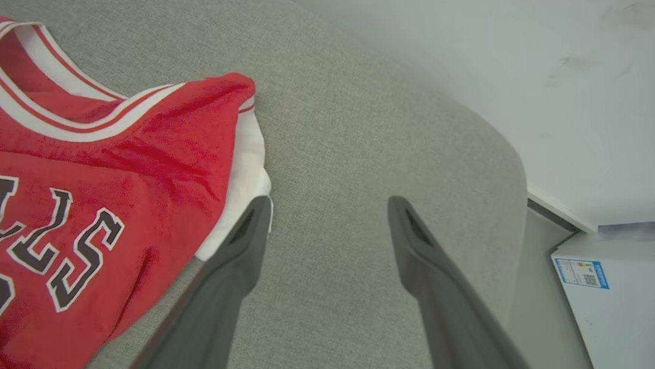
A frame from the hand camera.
### does the surface at (x=524, y=113) sit closer to the lens than the pale floor at (x=543, y=63) does
(yes/no)
no

### Is it the blue label at (x=582, y=273) or the surface at (x=573, y=97) that's farther from the camera?
the blue label at (x=582, y=273)

### Could you tell me how far apart the surface at (x=617, y=164) and the pale floor at (x=543, y=63) really are (centimeters)?
about 29.8 centimetres

### depth check: the surface at (x=531, y=310) beyond the surface at (x=617, y=164)? (yes/no)
yes

